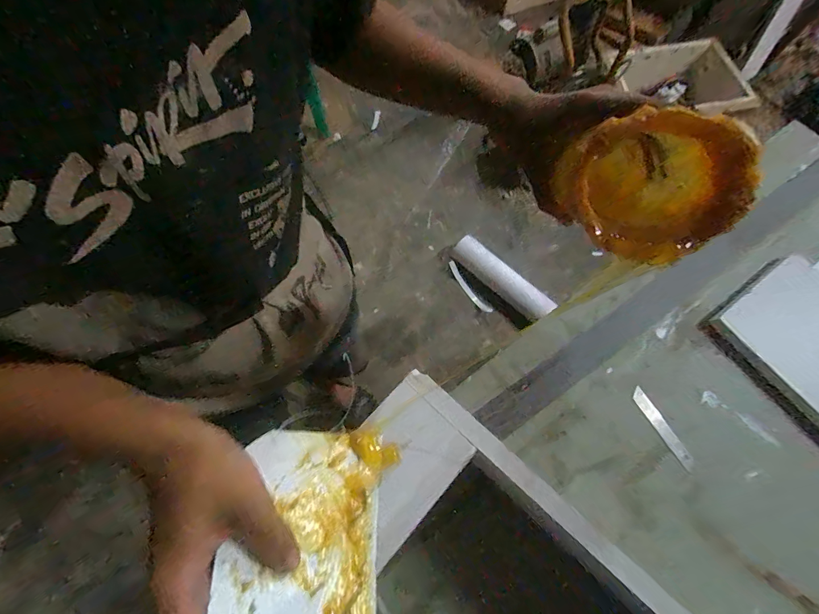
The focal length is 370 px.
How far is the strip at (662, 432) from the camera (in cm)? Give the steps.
Endpoints: (634, 390), (693, 469)
Real size ≈ 12.0 cm
Size in pixels = √((693 - 634)² + (469 - 390)²) = 99 px
Distance from the camera = focal length × real size / size in pixels = 370 × 12.0 / 99 = 44.8 cm
